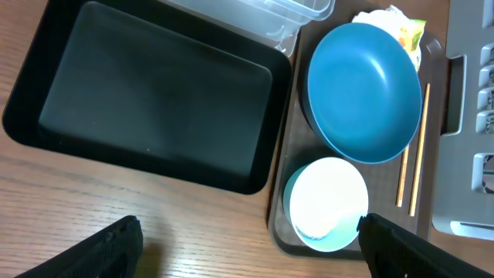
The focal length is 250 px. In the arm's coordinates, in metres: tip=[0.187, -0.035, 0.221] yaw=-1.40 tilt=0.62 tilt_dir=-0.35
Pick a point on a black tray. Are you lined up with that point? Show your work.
Black tray: pixel (150, 93)
Spot straight below the gripper: (186, 180)
Gap right in the image ~ -0.045 m
Gap up in the image ~ 0.104 m
Image right, in the arm's axes = (cos(yaw), sin(yaw)) = (cos(-1.40), sin(-1.40)) = (0.170, -0.985)
Image up, in the arm's axes = (-sin(yaw), cos(yaw)) = (0.985, 0.170)
Move = gap right * image right + gap up * image up = -0.045 * (0.170, -0.985) + 0.104 * (0.985, 0.170) = (0.095, 0.062) m
New position = tip + move = (0.187, -0.035) + (0.095, 0.062) = (0.282, 0.027) m
Length of the move = sqrt(0.095**2 + 0.062**2) = 0.113 m
Lined up (within 0.02 m)? 0.113 >= 0.02, so no
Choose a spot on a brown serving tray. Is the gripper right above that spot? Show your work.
Brown serving tray: pixel (304, 149)
Spot straight below the gripper: (186, 180)
Gap right in the image ~ 0.168 m
Gap up in the image ~ 0.040 m
Image right, in the arm's axes = (cos(yaw), sin(yaw)) = (cos(-1.40), sin(-1.40)) = (0.170, -0.985)
Image up, in the arm's axes = (-sin(yaw), cos(yaw)) = (0.985, 0.170)
Move = gap right * image right + gap up * image up = 0.168 * (0.170, -0.985) + 0.040 * (0.985, 0.170) = (0.068, -0.159) m
New position = tip + move = (0.187, -0.035) + (0.068, -0.159) = (0.255, -0.194) m
Length of the move = sqrt(0.068**2 + (-0.159)**2) = 0.173 m
Lined up (within 0.02 m)? 0.173 >= 0.02, so no
